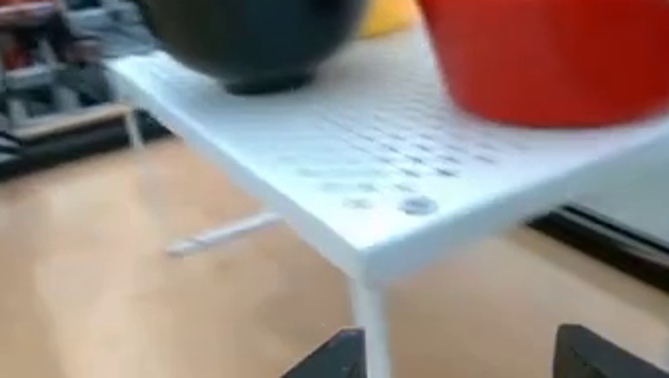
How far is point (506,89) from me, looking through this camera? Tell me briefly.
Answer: Its depth is about 0.224 meters.
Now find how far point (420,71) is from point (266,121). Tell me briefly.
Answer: Just about 0.088 meters.
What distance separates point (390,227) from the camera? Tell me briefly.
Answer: Roughly 0.173 meters from the viewpoint.
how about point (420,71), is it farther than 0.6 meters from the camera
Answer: No.
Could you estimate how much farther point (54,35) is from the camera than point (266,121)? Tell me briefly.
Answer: By about 2.030 meters.
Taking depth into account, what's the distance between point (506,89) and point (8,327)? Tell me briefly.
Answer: roughly 0.344 meters
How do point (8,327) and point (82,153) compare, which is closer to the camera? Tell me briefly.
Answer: It looks like point (8,327) is nearer.
